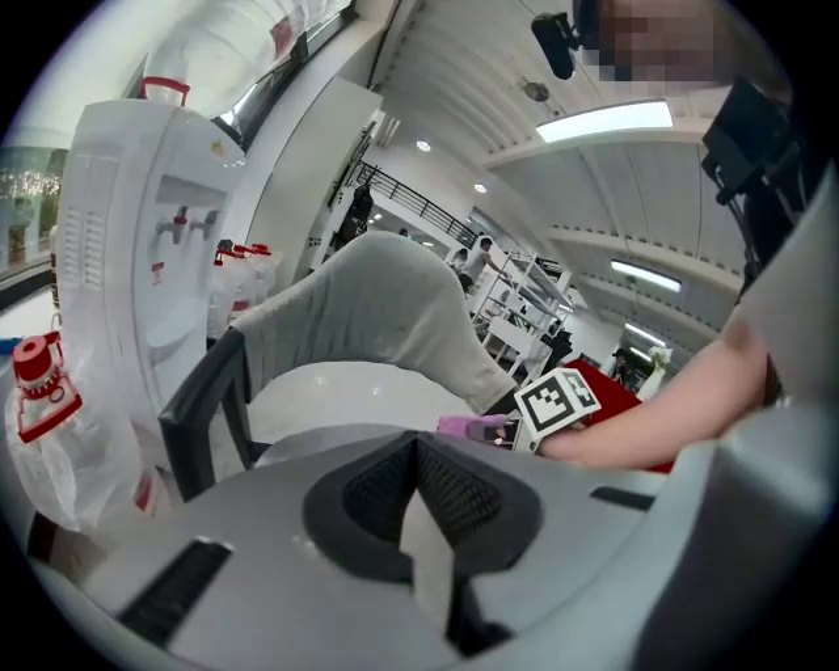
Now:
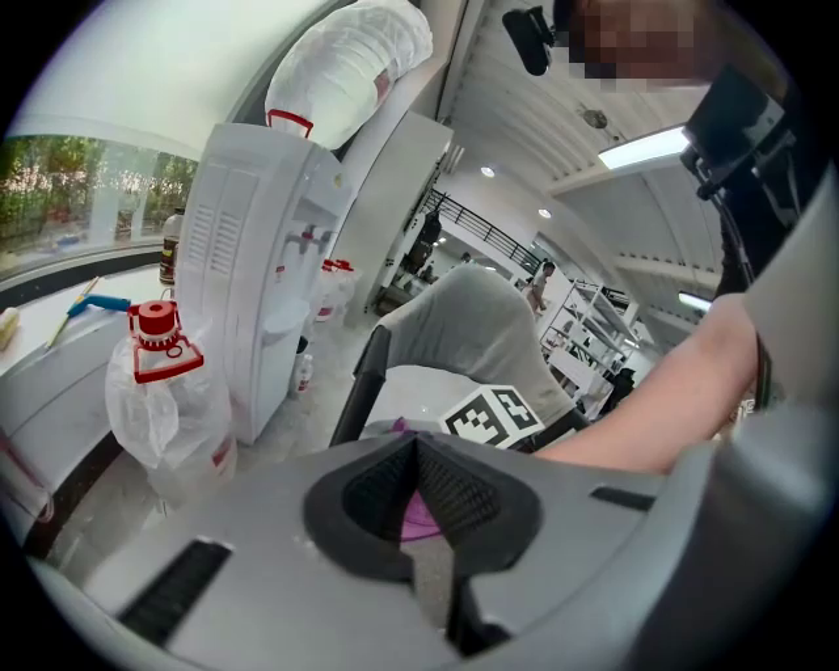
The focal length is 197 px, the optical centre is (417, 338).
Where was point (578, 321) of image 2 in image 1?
[514, 291]
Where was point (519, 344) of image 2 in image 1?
[447, 320]
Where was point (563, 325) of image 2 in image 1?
[500, 295]
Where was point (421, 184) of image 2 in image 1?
[345, 154]
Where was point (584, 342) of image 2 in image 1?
[520, 310]
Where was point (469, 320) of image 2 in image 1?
[384, 299]
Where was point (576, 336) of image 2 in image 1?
[512, 304]
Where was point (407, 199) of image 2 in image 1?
[329, 172]
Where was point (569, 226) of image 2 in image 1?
[505, 199]
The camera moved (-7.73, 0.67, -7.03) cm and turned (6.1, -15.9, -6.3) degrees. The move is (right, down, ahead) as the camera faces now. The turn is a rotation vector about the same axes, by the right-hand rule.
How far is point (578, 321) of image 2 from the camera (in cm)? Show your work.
Same point in image 1: (514, 291)
Lens distortion: too large to triangulate
Depth ≈ 269.3 cm
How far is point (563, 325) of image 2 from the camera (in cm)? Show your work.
Same point in image 1: (500, 295)
Lens distortion: too large to triangulate
Depth ≈ 314.5 cm
